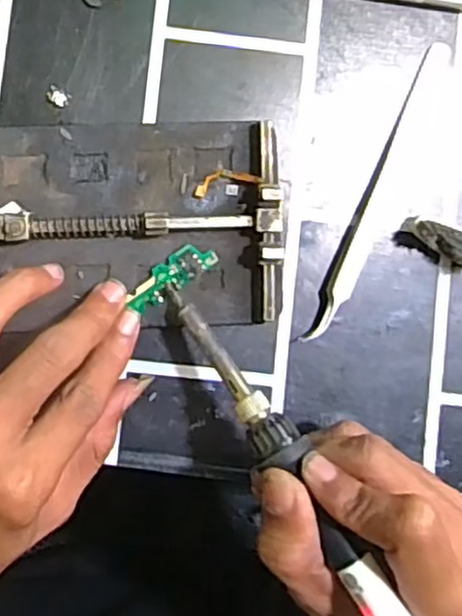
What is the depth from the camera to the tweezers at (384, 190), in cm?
31.4
